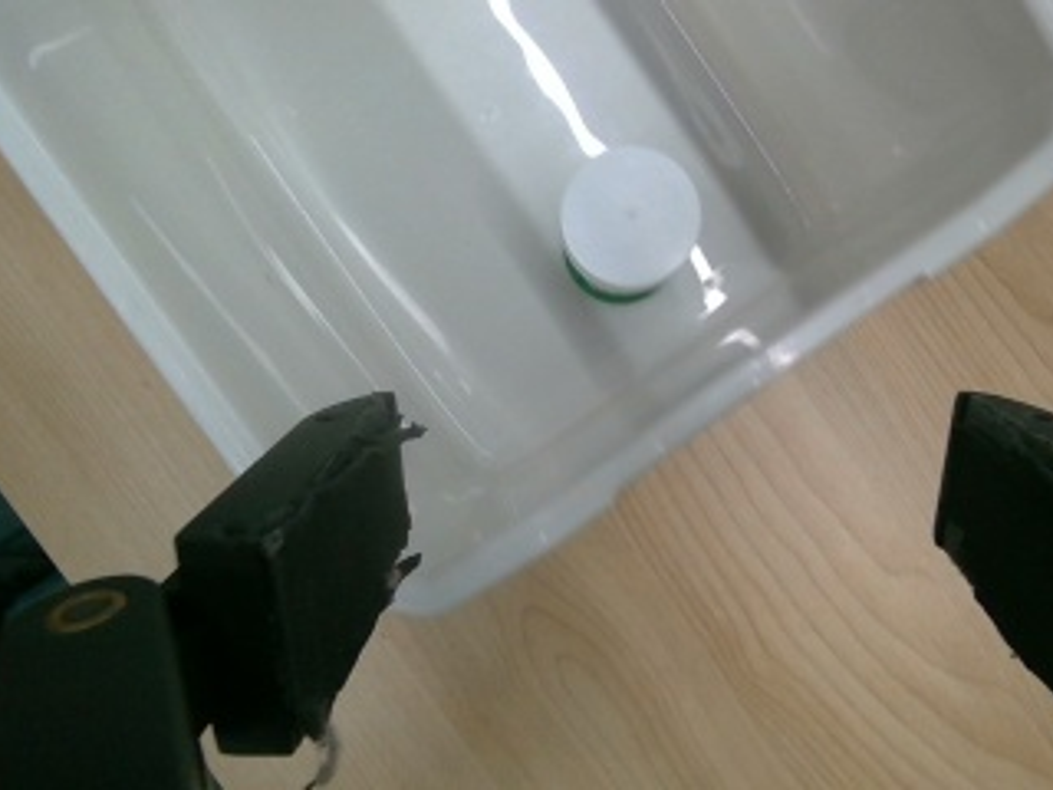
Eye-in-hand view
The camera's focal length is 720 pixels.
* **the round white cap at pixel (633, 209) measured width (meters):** 0.039
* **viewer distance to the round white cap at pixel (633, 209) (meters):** 0.202
